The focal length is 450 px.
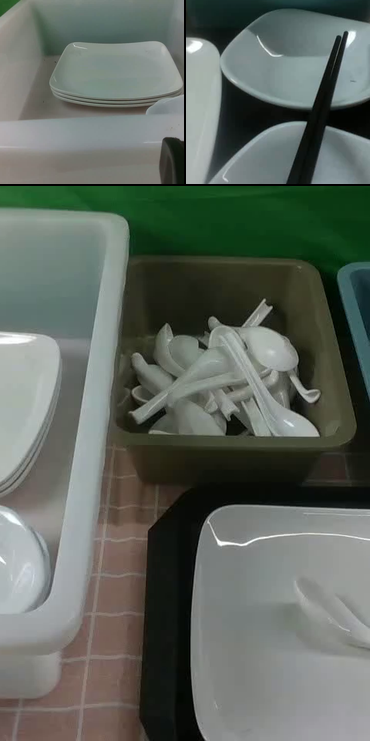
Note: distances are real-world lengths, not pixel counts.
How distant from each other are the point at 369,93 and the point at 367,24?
0.10 metres

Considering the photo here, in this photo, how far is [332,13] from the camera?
1.355ft

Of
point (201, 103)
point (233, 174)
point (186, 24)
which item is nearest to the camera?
point (233, 174)

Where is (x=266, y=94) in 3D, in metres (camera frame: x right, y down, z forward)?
(-0.008, 0.002, 0.331)

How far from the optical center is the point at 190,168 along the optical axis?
0.29m

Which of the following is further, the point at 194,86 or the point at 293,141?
the point at 194,86

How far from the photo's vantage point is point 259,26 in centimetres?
39.8

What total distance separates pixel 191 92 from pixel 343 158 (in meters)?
0.13

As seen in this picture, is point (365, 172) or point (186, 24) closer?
point (365, 172)

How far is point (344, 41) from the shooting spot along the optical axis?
38.8cm

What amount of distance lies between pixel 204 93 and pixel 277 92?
57mm

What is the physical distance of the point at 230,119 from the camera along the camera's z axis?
0.34 m

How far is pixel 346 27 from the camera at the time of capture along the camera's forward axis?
400mm

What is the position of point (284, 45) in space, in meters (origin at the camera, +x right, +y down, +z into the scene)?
(0.006, -0.041, 0.402)

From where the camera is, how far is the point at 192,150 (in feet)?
1.01

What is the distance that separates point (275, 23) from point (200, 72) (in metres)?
0.08

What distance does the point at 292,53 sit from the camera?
0.40 metres

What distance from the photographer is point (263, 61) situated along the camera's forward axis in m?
0.39

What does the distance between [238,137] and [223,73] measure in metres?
0.07

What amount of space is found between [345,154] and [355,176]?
0.051 feet

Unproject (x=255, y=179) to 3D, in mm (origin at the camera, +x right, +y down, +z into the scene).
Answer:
(-14, 54, 277)

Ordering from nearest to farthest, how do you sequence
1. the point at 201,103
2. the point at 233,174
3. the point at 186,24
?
the point at 233,174 < the point at 201,103 < the point at 186,24
